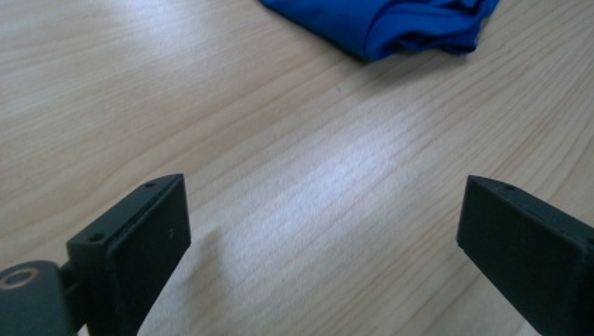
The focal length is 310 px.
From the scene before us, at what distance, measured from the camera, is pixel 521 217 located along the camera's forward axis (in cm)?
6.8

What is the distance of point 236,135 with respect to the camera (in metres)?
0.14

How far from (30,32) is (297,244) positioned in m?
0.19

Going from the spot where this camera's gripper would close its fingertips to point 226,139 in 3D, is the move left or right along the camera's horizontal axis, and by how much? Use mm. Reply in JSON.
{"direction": "left", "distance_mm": 41}

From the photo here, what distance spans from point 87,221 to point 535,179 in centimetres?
18.5

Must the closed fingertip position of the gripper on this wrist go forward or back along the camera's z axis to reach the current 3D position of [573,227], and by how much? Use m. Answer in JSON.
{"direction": "back", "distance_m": 0.053}

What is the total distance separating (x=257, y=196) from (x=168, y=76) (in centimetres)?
8.2

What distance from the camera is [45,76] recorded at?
6.01 inches

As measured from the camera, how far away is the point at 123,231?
0.06 meters

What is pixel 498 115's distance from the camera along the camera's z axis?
0.481 ft

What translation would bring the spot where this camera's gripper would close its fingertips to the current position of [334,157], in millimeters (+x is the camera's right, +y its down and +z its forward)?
(7, -12, 20)

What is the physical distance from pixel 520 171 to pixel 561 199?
0.72 inches

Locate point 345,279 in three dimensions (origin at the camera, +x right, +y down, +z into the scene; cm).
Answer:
(1.7, 4.0, 10.9)

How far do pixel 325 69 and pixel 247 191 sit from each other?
0.08m

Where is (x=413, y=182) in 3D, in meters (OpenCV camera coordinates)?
(0.049, 0.006, 0.128)

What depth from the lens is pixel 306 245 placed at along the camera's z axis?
0.375ft

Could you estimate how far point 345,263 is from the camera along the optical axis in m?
0.11

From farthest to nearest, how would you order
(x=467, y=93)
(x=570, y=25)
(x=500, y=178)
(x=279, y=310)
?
(x=570, y=25) > (x=467, y=93) > (x=500, y=178) > (x=279, y=310)

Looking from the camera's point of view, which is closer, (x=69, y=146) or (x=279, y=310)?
(x=279, y=310)

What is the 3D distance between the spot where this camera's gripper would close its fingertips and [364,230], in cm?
2.4

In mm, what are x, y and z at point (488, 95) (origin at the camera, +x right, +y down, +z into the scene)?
(97, -37, 153)

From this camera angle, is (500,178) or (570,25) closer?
(500,178)

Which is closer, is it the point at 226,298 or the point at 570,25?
the point at 226,298

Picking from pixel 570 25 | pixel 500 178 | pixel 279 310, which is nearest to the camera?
pixel 279 310

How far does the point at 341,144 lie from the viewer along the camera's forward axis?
13.6 cm

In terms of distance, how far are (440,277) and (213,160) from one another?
3.95 inches

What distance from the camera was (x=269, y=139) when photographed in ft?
0.45
